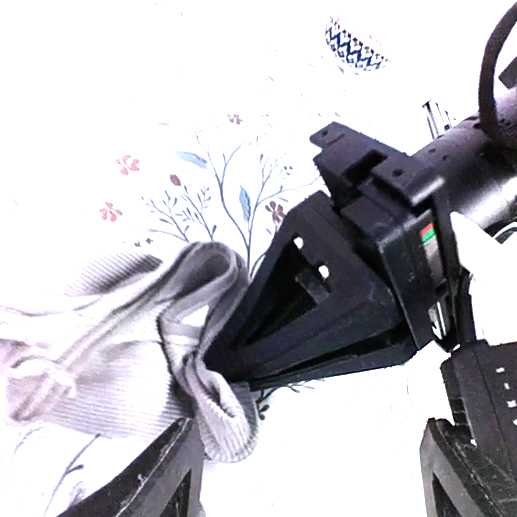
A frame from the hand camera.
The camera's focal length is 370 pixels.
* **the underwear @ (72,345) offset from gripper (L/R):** Left 9.0 centimeters
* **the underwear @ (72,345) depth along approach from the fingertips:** 2.6 centimeters
